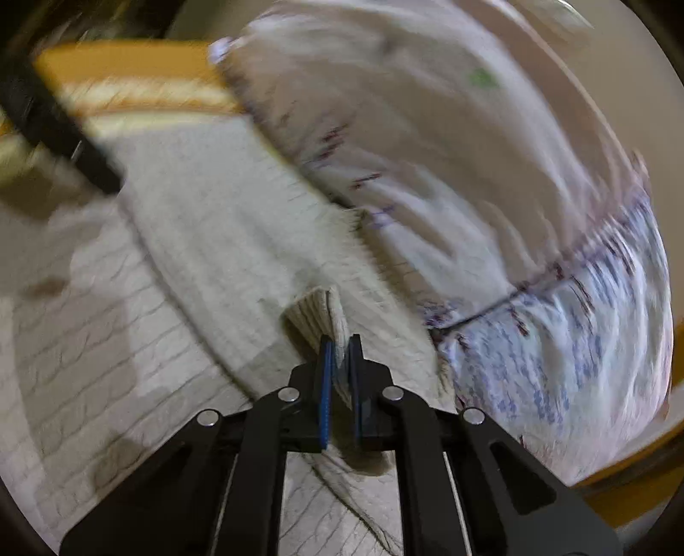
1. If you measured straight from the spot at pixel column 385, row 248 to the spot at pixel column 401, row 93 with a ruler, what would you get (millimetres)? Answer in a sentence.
The spot at pixel column 385, row 248 and the spot at pixel column 401, row 93 sit about 141 mm from each other.
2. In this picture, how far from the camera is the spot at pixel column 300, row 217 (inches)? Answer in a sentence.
Seen from the camera, the spot at pixel column 300, row 217 lies at a depth of 9 in.
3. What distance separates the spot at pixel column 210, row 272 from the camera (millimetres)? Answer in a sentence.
From the viewpoint of this photo, the spot at pixel column 210, row 272 is 139 mm away.
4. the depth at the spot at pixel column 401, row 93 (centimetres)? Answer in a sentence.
The distance from the camera to the spot at pixel column 401, row 93 is 18 cm.
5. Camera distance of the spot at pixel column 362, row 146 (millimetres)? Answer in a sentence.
The camera is separated from the spot at pixel column 362, row 146 by 220 mm.
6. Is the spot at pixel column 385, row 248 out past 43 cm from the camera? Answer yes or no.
no
